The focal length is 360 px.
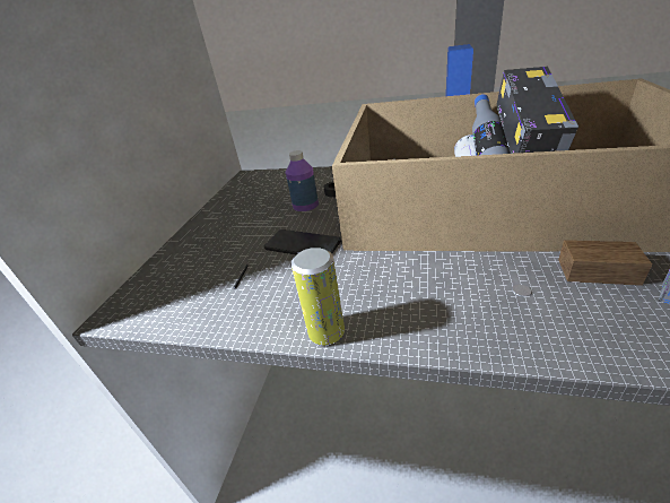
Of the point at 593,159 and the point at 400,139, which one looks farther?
the point at 400,139

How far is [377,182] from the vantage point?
0.589 meters

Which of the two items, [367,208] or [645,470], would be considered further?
[645,470]

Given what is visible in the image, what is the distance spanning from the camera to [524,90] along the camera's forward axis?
2.137 feet

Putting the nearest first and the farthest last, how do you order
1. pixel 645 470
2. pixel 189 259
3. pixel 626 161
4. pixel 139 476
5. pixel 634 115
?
pixel 626 161 → pixel 189 259 → pixel 634 115 → pixel 645 470 → pixel 139 476

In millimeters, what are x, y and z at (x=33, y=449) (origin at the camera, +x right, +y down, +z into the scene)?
(-1028, 673, 1209)

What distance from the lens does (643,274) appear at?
0.505 metres

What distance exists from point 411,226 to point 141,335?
0.477 meters

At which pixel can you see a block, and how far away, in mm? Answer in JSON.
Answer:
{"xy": [603, 262], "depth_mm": 510}

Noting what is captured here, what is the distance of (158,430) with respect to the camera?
785mm

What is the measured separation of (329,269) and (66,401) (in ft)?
4.858

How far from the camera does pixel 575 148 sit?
863 mm

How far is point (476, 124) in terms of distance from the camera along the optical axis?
2.430ft

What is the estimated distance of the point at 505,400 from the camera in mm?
1147

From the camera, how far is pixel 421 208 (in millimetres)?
601

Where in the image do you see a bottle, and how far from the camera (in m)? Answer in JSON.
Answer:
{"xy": [301, 183], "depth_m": 0.795}

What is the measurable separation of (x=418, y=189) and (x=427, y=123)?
389 mm

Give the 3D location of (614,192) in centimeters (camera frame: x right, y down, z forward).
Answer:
(40.9, -8.7, 53.0)

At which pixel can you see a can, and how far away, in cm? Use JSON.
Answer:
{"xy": [319, 295], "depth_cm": 44.2}

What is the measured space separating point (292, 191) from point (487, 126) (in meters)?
0.428

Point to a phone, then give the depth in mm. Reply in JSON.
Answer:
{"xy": [301, 242], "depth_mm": 710}
